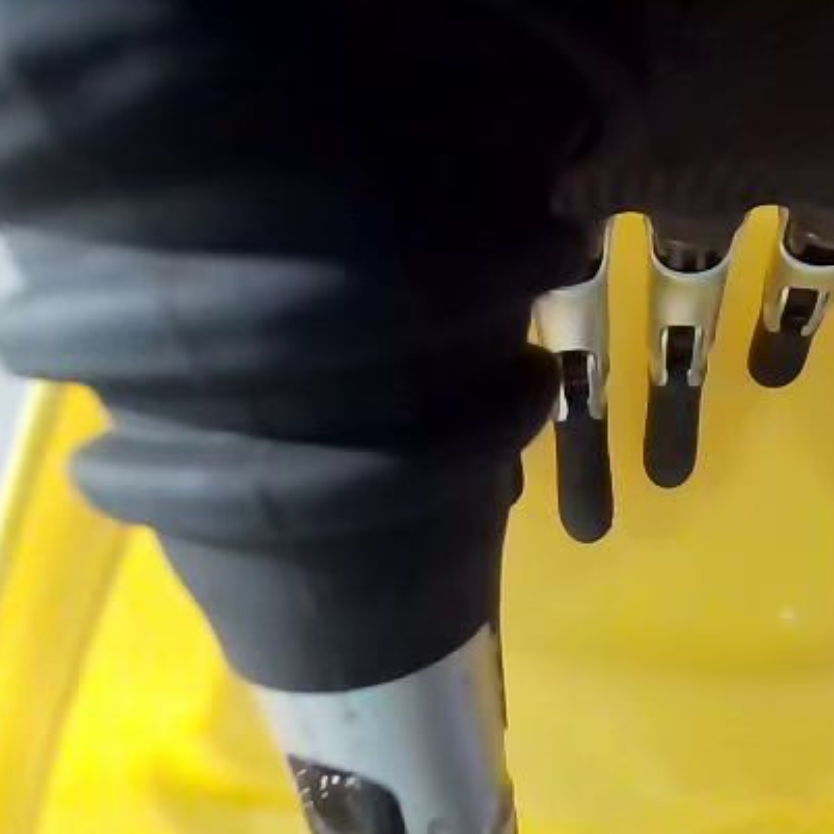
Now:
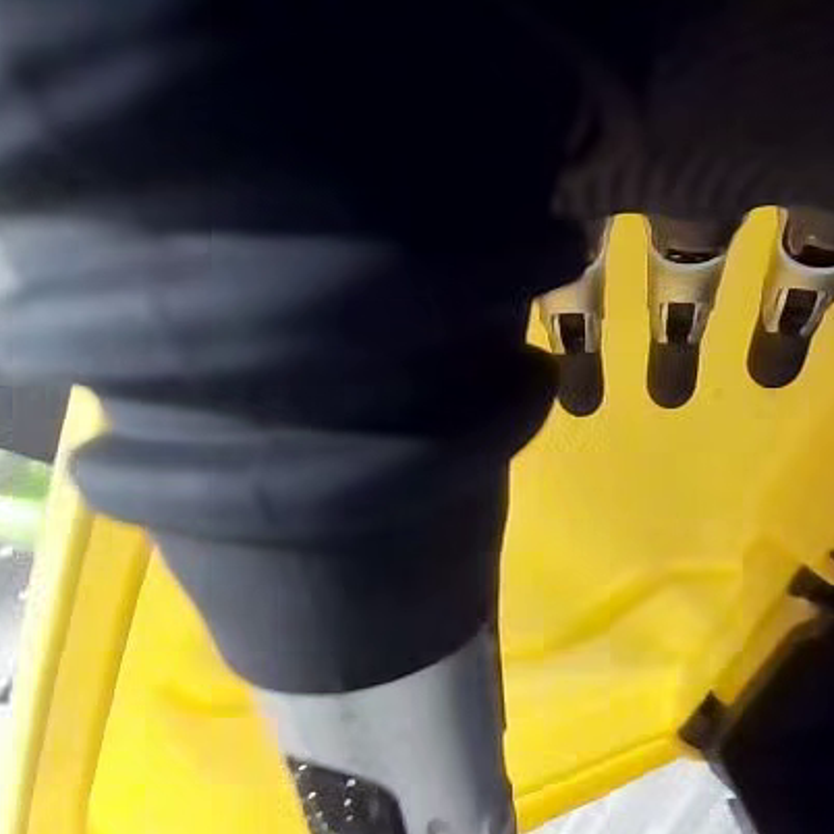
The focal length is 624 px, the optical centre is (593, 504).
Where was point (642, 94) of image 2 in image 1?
on the gripper
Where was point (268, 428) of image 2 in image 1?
on the gripper
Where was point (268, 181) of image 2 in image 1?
on the gripper
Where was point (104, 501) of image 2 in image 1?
on the gripper
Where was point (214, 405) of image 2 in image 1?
on the gripper
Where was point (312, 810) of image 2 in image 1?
on the gripper
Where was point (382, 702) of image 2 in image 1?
on the gripper
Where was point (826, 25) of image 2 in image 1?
on the gripper
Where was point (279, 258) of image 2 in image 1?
on the gripper
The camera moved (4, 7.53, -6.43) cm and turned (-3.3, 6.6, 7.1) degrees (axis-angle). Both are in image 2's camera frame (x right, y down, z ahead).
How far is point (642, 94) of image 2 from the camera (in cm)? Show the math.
Same point in image 1: it moves with the camera, so can't triangulate
Depth by eye ≈ 4.3 cm
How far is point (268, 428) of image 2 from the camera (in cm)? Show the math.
Same point in image 1: it moves with the camera, so can't triangulate
Depth by eye ≈ 4.7 cm
